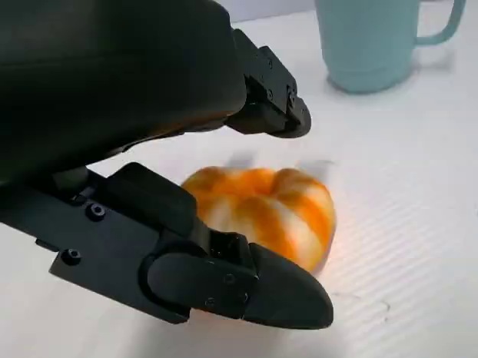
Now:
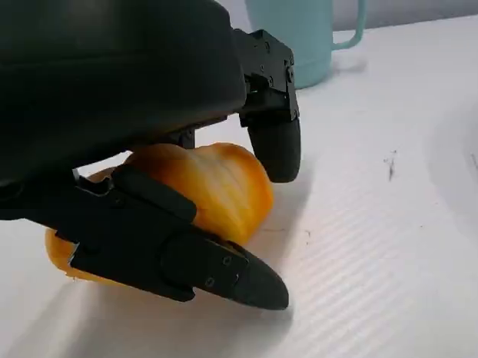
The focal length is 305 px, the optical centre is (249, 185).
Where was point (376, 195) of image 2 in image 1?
[468, 263]
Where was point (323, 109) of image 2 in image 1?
[400, 125]
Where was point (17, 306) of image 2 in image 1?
[105, 348]
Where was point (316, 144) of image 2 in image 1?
[393, 178]
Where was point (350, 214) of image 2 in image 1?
[435, 286]
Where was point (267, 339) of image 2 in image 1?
out of view
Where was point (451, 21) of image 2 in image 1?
out of view
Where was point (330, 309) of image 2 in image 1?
out of view
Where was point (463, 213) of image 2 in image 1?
out of view
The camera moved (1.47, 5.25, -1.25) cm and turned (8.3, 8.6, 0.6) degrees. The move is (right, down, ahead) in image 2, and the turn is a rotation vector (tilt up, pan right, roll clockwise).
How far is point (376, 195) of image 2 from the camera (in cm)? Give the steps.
Same point in image 1: (468, 263)
Lens distortion: small
With the camera's turn undone = (468, 263) rotated by (-8.3, -8.6, -0.6) degrees = (414, 301)
Parallax in y = 301 - 195 = 106 px
Pixels from centre = 301 - 185 = 116 px
Depth = (focal length * move down - pixels from centre * move ahead) / parallax = (305 * 5.25 - 116 * (-1.25)) / 106 = (1601.25 - (-145)) / 106 = 1746.25 / 106 = 16.5 cm
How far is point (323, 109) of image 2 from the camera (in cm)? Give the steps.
Same point in image 1: (400, 125)
Lens distortion: small
With the camera's turn undone = (400, 125) rotated by (-8.3, -8.6, -0.6) degrees = (344, 171)
Parallax in y = 171 - 109 = 62 px
Pixels from centre = 171 - 185 = -14 px
Depth = (focal length * move down - pixels from centre * move ahead) / parallax = (305 * 5.25 - (-14) * (-1.25)) / 62 = (1601.25 - 17.5) / 62 = 1583.75 / 62 = 25.5 cm
